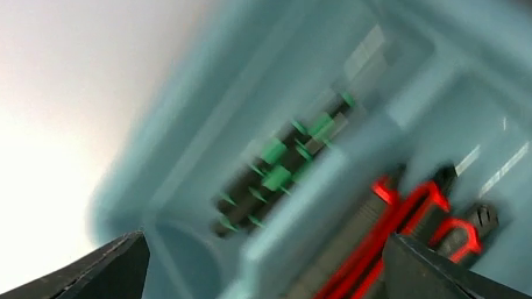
How far the fingers are from the teal tray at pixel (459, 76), in centimetres? Use a full sentence. The gap between the jaw tips and the teal tray is about 16.7cm.
